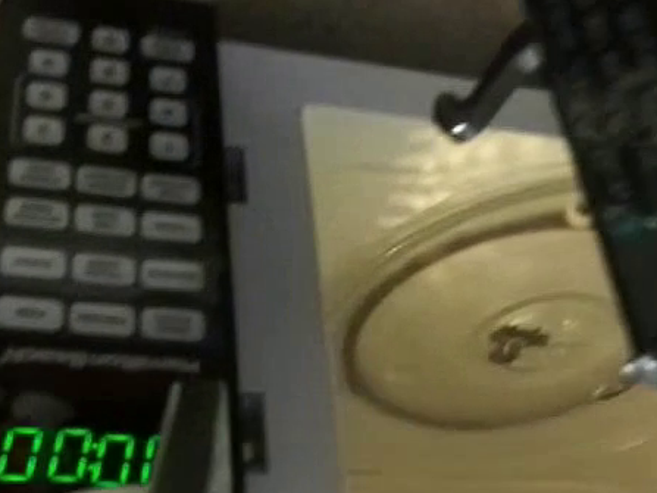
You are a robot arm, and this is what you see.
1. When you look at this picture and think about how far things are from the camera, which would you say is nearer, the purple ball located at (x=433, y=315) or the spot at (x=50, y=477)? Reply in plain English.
I can't answer that: there isn't a purple ball in the photo.
2. Is the spot at (x=191, y=205) further away from the camera than the spot at (x=379, y=408)? (yes/no)
No
